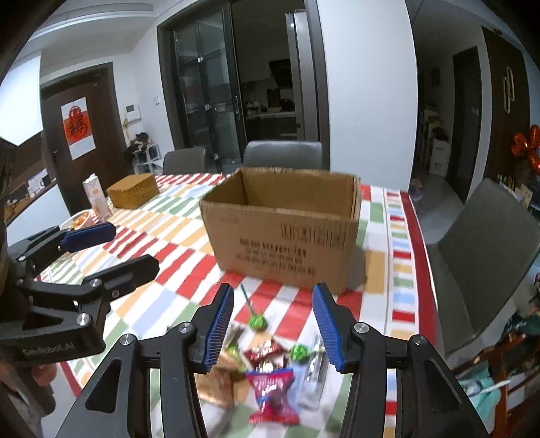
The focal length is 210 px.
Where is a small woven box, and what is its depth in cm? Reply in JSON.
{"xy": [134, 190], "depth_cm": 66.2}
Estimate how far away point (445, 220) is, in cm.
158.9
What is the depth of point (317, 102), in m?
1.171
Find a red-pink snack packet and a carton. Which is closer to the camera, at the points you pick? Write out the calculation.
Red-pink snack packet: at (270, 386), depth ~ 18.6 cm
Carton: at (284, 225), depth ~ 25.9 cm
Depths: 18.6 < 25.9
Answer: red-pink snack packet
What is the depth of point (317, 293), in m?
0.111
